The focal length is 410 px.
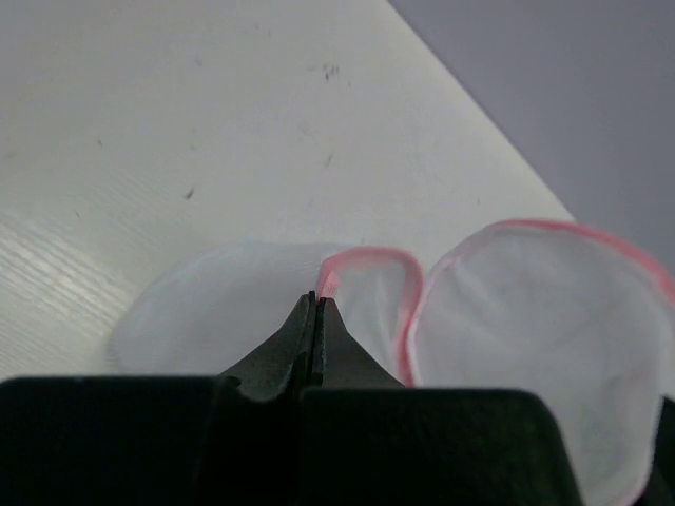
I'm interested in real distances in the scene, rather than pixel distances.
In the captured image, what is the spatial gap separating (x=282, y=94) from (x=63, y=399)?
39.9 centimetres

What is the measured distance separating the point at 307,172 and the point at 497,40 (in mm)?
319

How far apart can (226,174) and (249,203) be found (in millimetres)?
31

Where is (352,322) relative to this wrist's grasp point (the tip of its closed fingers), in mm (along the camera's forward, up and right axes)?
(224, -42, 21)

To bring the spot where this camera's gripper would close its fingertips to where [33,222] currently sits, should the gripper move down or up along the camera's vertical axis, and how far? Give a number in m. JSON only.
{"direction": "up", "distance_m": 0.038}

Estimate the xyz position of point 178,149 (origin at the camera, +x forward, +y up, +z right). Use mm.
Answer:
(324, 84, -124)

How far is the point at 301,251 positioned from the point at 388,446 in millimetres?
336

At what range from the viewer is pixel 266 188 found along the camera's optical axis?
1.182ft

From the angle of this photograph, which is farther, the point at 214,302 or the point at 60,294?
the point at 214,302

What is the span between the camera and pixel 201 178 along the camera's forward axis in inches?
12.96

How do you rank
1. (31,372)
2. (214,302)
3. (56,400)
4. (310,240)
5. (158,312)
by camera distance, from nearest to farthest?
(56,400) < (31,372) < (158,312) < (214,302) < (310,240)

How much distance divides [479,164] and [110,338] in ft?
1.561

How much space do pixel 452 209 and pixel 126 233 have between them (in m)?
0.358

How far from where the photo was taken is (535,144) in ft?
1.955

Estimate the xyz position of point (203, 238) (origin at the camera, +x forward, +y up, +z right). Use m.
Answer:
(0.318, 0.013, -0.102)

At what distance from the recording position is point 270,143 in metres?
0.373

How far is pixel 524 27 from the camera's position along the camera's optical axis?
48.5 centimetres

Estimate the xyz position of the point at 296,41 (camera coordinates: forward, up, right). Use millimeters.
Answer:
(421, 220, -40)

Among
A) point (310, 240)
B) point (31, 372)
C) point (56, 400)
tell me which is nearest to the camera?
point (56, 400)

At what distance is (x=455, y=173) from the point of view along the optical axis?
51.6 cm

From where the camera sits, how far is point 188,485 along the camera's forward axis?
3.0 centimetres

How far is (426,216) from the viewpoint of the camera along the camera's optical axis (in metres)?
0.466

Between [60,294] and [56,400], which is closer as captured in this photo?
[56,400]

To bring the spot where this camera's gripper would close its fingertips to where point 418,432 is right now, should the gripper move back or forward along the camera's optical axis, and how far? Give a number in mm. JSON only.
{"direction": "back", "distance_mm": 118}

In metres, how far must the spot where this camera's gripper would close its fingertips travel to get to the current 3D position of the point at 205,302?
0.182

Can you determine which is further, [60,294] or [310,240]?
[310,240]

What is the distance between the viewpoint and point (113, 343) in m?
0.267
